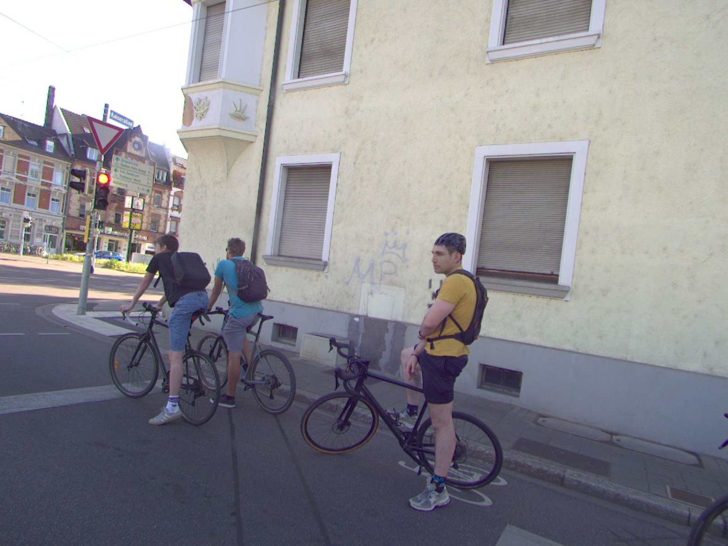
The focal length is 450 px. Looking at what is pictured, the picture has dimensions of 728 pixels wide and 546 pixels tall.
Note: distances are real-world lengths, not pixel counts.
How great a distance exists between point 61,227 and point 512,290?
61.2 metres

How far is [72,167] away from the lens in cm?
5412

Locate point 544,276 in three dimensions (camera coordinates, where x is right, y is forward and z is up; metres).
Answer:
(2.58, 6.50, -0.05)

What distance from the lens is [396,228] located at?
7499 mm

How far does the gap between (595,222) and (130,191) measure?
986cm

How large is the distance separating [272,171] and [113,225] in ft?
190

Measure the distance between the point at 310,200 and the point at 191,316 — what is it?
478 centimetres

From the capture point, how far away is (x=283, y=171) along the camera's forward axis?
8895 mm

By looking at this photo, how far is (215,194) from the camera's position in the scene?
974cm

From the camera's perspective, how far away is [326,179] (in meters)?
8.50

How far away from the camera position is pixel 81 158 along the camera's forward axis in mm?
54992

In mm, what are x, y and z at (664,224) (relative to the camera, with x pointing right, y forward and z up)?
(3733, 5691, 576)

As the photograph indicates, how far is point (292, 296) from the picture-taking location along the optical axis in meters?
8.48

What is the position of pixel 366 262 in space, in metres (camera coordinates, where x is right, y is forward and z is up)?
(0.05, 7.75, 0.17)

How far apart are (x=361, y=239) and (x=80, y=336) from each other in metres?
5.24

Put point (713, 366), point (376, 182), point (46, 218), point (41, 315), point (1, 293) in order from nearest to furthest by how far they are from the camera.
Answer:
point (713, 366), point (376, 182), point (41, 315), point (1, 293), point (46, 218)

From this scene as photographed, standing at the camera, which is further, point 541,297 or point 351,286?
point 351,286

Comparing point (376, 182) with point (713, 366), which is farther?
point (376, 182)

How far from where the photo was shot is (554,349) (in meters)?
6.16

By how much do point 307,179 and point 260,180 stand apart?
1064 mm

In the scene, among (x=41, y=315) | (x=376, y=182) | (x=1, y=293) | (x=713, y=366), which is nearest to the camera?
(x=713, y=366)

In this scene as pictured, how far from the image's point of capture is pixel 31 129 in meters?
53.6

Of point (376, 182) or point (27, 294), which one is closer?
point (376, 182)
